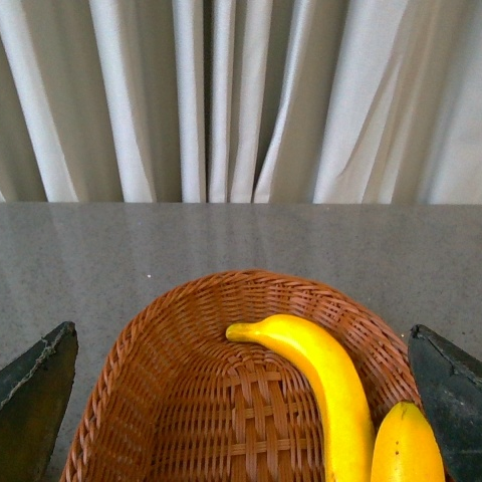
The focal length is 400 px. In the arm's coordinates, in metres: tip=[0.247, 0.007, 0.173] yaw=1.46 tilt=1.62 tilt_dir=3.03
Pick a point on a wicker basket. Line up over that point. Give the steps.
Wicker basket: pixel (188, 404)
Where the gripper would land: below the image
Offset right in the image ≈ -0.034 m
Offset up in the image ≈ 0.161 m
Image right, in the arm's axes = (cos(yaw), sin(yaw)) = (cos(1.46), sin(1.46)) = (0.111, 0.994)
Image up, in the arm's axes = (-sin(yaw), cos(yaw)) = (-0.994, 0.111)
Move = offset right · image right + offset up · image up = -0.034 · (0.111, 0.994) + 0.161 · (-0.994, 0.111) = (-0.164, -0.016) m
New position = tip + move = (0.247, 0.007) + (-0.164, -0.016) = (0.083, -0.009) m
Distance to move = √((-0.164)² + (-0.016)²) = 0.165 m
Lined up already (within 0.02 m)? 0.165 ≥ 0.02, so no
